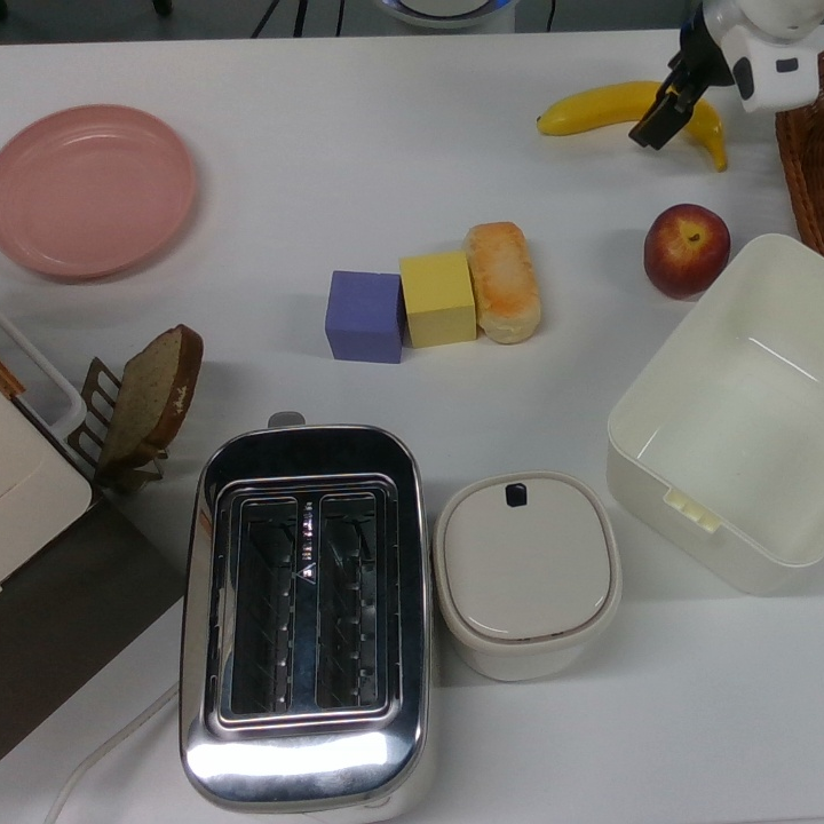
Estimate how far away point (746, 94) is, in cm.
84.3
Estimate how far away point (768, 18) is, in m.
0.800
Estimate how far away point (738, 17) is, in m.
0.815
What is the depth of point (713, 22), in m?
0.843
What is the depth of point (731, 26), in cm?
82.7
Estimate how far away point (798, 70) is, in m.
0.838
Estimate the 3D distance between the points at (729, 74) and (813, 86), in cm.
7.8
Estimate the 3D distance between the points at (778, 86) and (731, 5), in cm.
7.5
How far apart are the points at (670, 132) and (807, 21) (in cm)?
17.1
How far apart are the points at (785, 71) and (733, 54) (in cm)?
4.5
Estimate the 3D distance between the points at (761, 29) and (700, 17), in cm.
7.6
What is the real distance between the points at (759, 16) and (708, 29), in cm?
7.1
